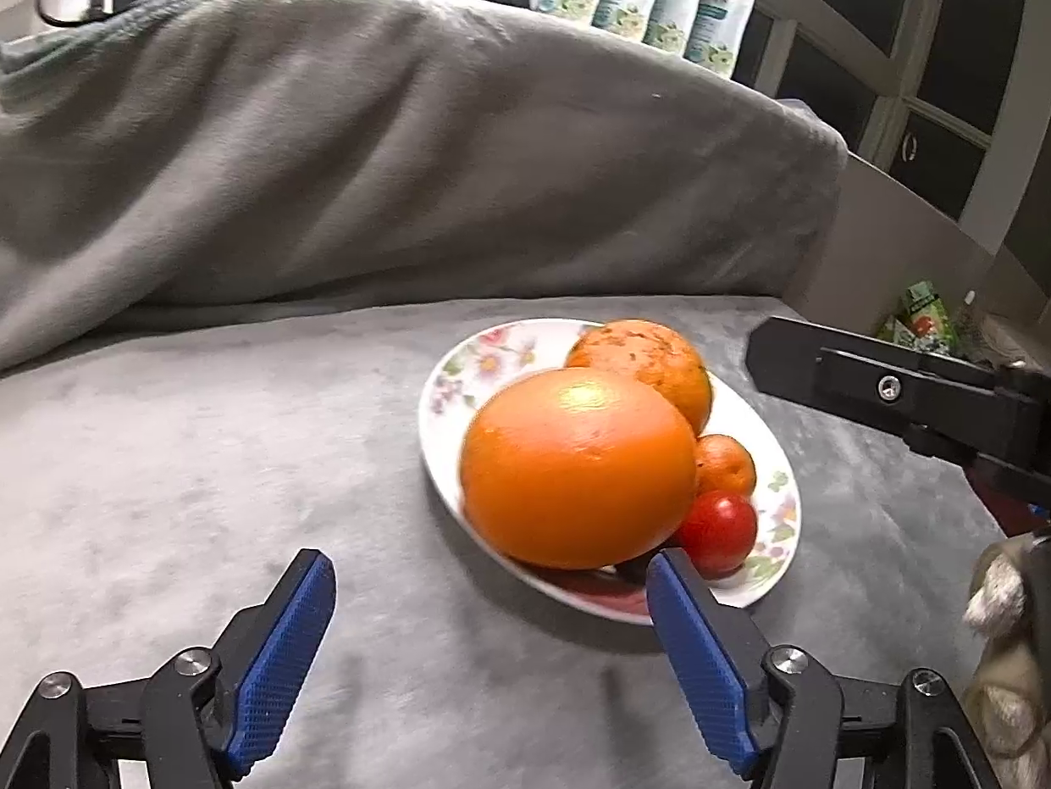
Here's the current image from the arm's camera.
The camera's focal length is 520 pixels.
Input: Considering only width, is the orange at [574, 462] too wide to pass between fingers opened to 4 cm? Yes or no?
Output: Yes.
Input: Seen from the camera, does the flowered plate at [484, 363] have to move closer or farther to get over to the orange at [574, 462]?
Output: closer
